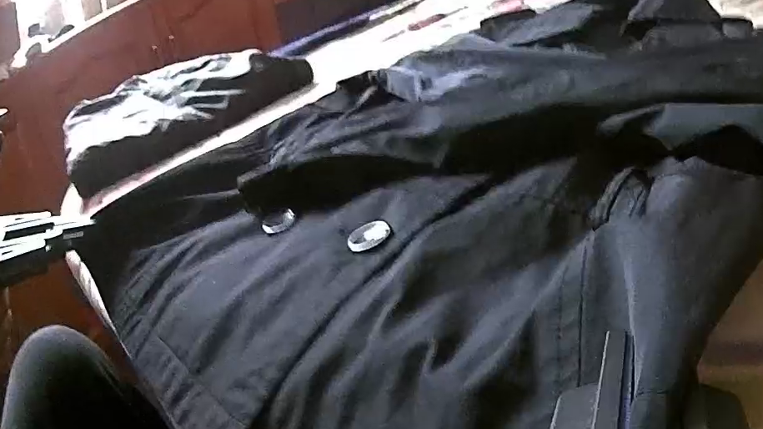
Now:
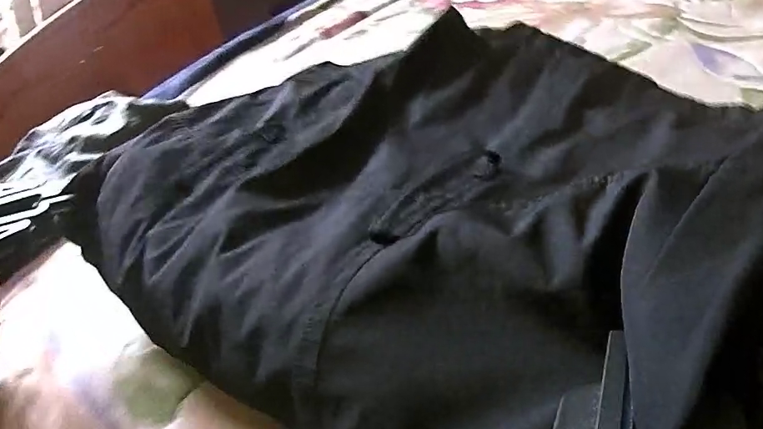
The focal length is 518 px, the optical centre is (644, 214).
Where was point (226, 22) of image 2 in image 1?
[286, 29]
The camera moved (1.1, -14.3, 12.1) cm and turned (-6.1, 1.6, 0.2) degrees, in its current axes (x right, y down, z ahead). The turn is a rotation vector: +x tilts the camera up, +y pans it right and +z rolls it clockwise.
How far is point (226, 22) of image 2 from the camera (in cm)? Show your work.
Match in image 1: (286, 29)
Lens distortion: too large to triangulate
Depth by eye: about 87.2 cm
